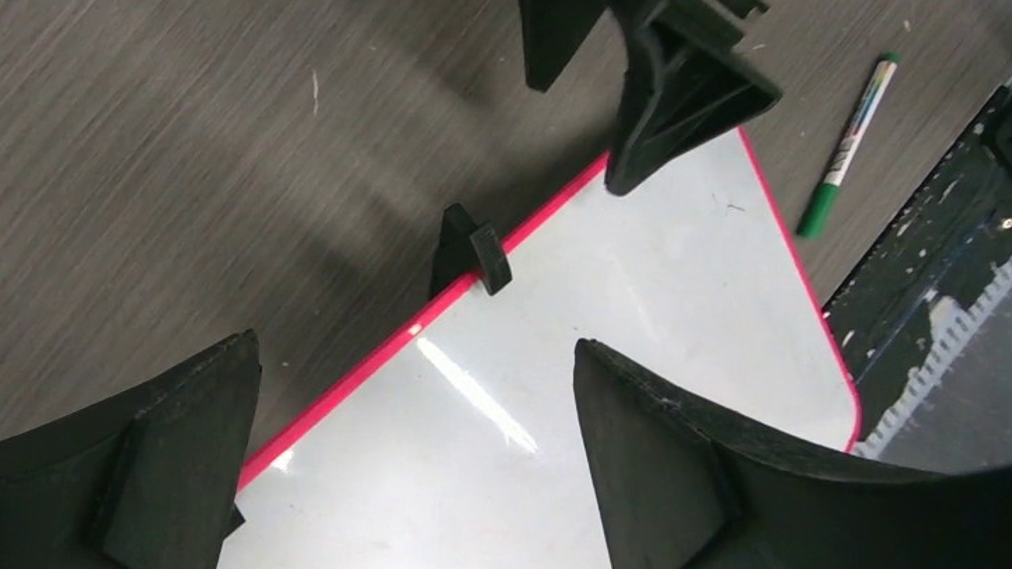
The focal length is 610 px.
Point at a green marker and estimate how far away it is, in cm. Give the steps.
Position in the image: (823, 201)
Opposite edges: (805, 237), (890, 54)
Apparent size = √((890 - 805)² + (237 - 54)²) = 202 px
Real size ≈ 14.1 cm
Distance from the camera = focal length × real size / apparent size = 610 × 14.1 / 202 = 42.6 cm
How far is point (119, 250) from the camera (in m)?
0.334
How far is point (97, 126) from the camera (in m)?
0.322
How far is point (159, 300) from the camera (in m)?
0.343
